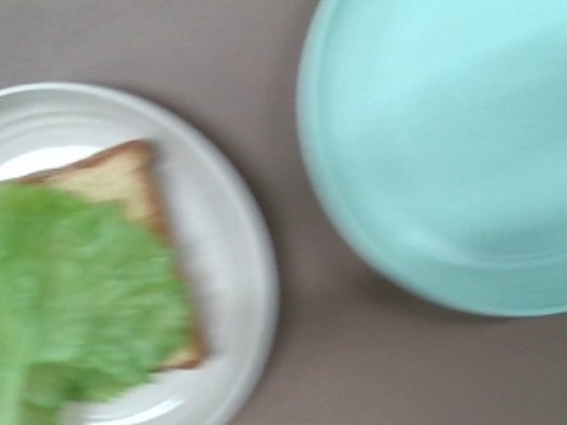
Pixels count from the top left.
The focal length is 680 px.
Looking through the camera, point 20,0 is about 32.2 cm away.
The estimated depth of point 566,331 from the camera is 34.6 cm.
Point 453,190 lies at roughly 32.7 cm from the camera.
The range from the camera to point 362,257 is 34.1 cm.
